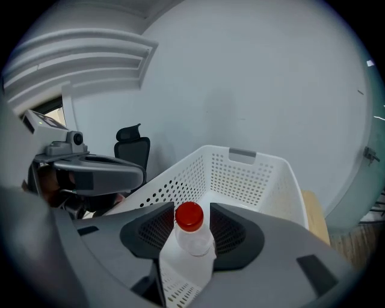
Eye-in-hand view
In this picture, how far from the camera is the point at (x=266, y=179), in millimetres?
~223 millimetres

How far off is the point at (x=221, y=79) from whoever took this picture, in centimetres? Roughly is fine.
~53 centimetres

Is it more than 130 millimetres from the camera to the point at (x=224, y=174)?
Yes

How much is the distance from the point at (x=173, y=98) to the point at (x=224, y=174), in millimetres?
~890 millimetres

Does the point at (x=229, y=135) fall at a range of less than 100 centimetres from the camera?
Yes

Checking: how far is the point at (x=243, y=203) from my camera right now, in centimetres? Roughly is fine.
~30 centimetres

